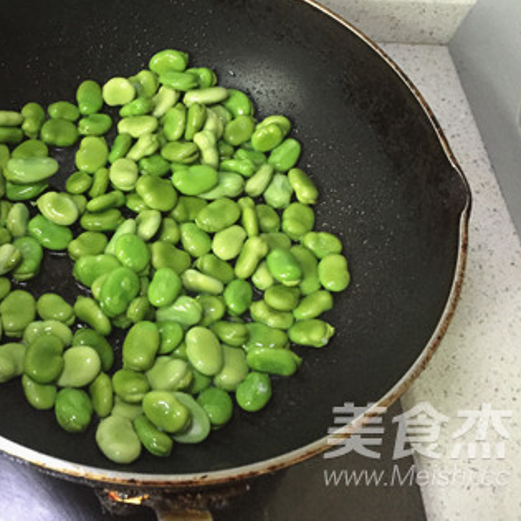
Input: Can u tell how long the green broad bean seen at (273,361) is
Use a full sentence.
Output: The longest measurement of the green broad bean seen at (273,361) is around 1.0 inches.
Input: From this vantage point, how far off is the pile of broad beans seen at (134,252)? Use a full sentence.
Output: The pile of broad beans seen at (134,252) has a depth from the camera of 21.6 inches.
Input: what's the real distance the green broad bean seen at (273,361) to the pile of broad beans seen at (134,252)
Use a full sentence.
Output: The pile of broad beans seen at (134,252) lies at a distance from the green broad bean seen at (273,361) of about 3.3 inches.
Input: how far away is the green broad bean seen at (273,361) from the camera in this shot
Use a full sentence.
Output: Relative to the camera, the green broad bean seen at (273,361) sits at a depth of 20.7 inches.
